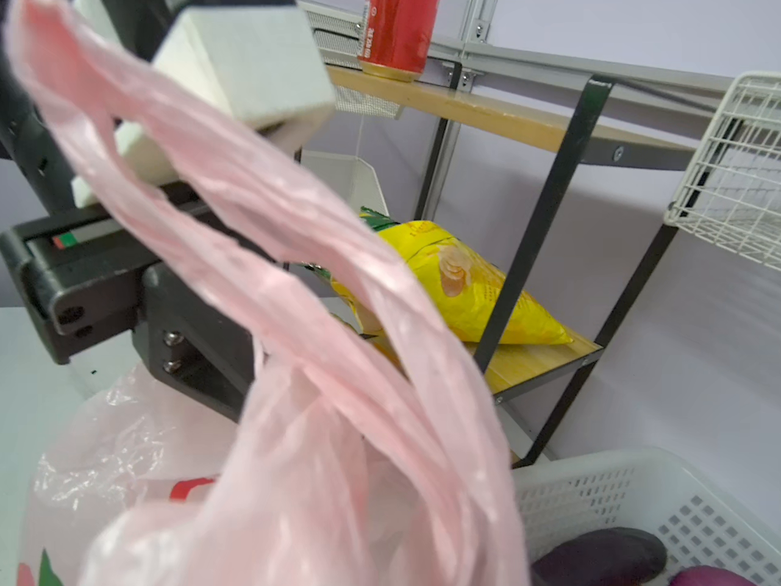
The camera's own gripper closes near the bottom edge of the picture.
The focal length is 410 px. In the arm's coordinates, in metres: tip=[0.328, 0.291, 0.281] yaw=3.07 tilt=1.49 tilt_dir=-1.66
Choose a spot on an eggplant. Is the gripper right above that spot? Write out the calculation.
Eggplant: pixel (599, 564)
Where the gripper would land: below the image
Offset right in the image ≈ 0.276 m
Offset up in the image ≈ 0.152 m
Image right, in the arm's axes = (cos(yaw), sin(yaw)) = (cos(3.07), sin(3.07)) = (-0.997, 0.072)
Image up, in the arm's axes = (-sin(yaw), cos(yaw)) = (-0.072, -0.997)
Move = offset right · image right + offset up · image up = 0.276 · (-0.997, 0.072) + 0.152 · (-0.072, -0.997) = (-0.286, -0.132) m
Goal = tip + move = (0.328, 0.291) + (-0.286, -0.132) = (0.042, 0.159) m
Length of the move = √((-0.286)² + (-0.132)²) = 0.315 m
Lined up (within 0.02 m)? 0.315 ≥ 0.02, so no
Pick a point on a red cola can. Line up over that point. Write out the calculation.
Red cola can: pixel (392, 49)
Where the gripper would land: below the image
Offset right in the image ≈ 0.028 m
Offset up in the image ≈ 0.381 m
Image right, in the arm's axes = (cos(yaw), sin(yaw)) = (cos(3.07), sin(3.07)) = (-0.997, 0.072)
Image up, in the arm's axes = (-sin(yaw), cos(yaw)) = (-0.072, -0.997)
Move = offset right · image right + offset up · image up = 0.028 · (-0.997, 0.072) + 0.381 · (-0.072, -0.997) = (-0.055, -0.378) m
Goal = tip + move = (0.328, 0.291) + (-0.055, -0.378) = (0.273, -0.087) m
Length of the move = √((-0.055)² + (-0.378)²) = 0.382 m
Lined up to begin with (within 0.02 m)? 0.382 ≥ 0.02, so no
